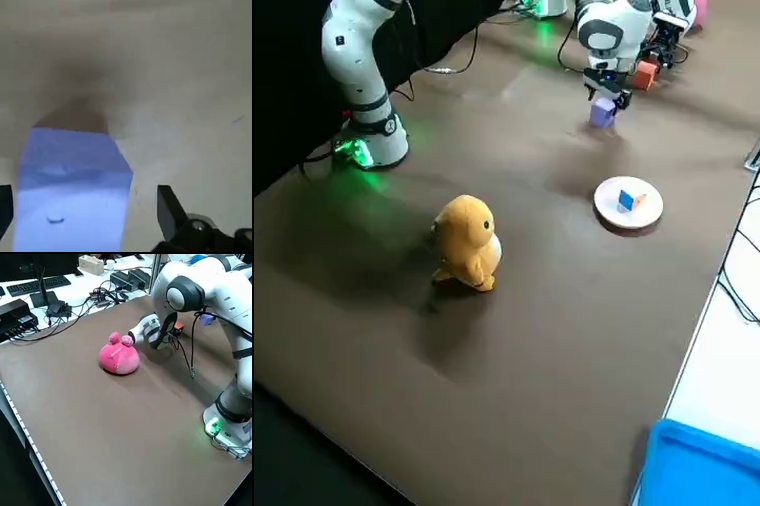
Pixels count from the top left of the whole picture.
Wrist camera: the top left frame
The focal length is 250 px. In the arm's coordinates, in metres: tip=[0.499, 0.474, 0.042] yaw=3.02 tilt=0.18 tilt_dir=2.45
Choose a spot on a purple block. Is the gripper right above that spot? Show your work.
Purple block: at (72, 179)
Spot straight below the gripper: (87, 187)
Gap right in the image ≈ -0.010 m
Gap up in the image ≈ 0.022 m
Image right, in the arm's axes = (cos(yaw), sin(yaw)) = (cos(3.02), sin(3.02)) = (-0.993, 0.121)
Image up, in the arm's axes = (-sin(yaw), cos(yaw)) = (-0.121, -0.993)
Move = gap right · image right + gap up · image up = -0.010 · (-0.993, 0.121) + 0.022 · (-0.121, -0.993) = (0.007, -0.023) m
New position = tip + move = (0.499, 0.474) + (0.007, -0.023) = (0.506, 0.451) m
Length of the move = √(0.007² + (-0.023)²) = 0.024 m
Lined up (within 0.02 m)? 0.024 ≥ 0.02, so no
